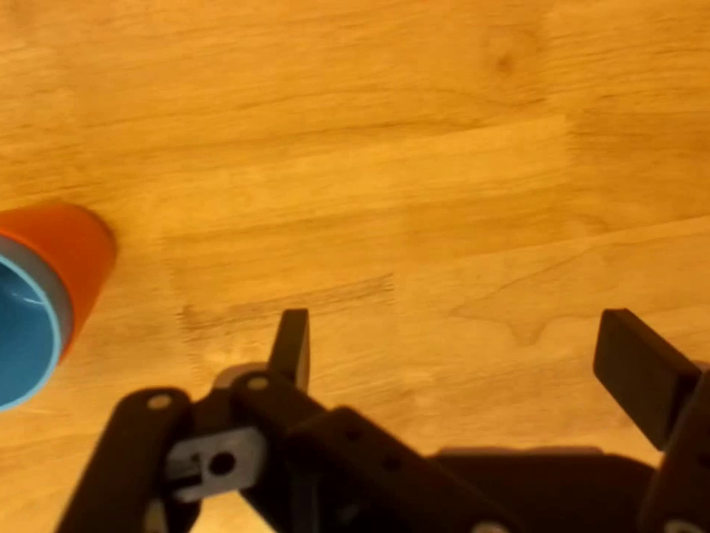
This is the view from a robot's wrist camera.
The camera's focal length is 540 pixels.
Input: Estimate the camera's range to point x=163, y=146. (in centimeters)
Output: 29.8cm.
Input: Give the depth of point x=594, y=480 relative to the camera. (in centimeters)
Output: 8.9cm.
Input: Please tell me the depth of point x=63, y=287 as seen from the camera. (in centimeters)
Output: 23.3cm.
